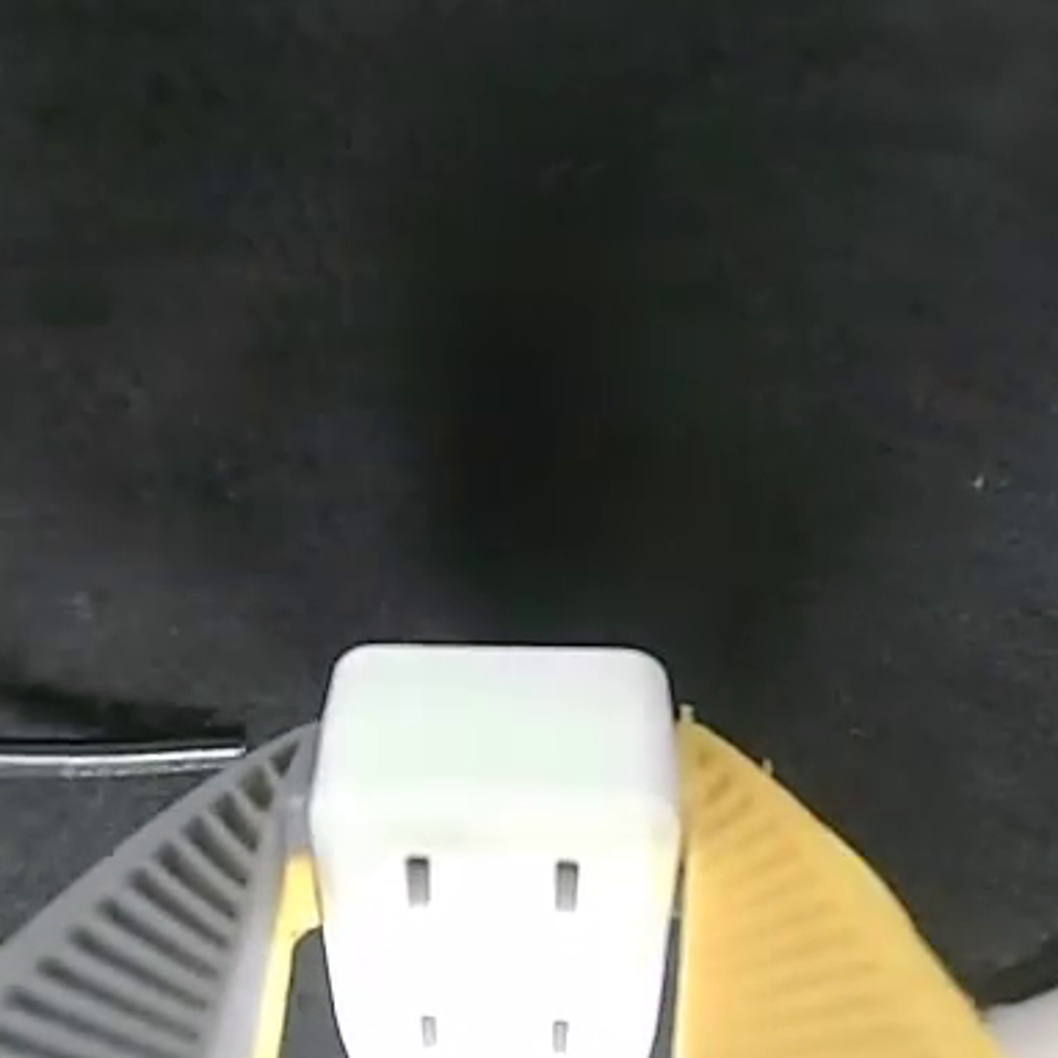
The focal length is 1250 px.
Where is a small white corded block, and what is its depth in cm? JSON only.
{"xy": [495, 799], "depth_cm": 10.5}
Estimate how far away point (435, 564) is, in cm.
13.9
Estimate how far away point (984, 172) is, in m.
0.12
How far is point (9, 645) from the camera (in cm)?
14.4
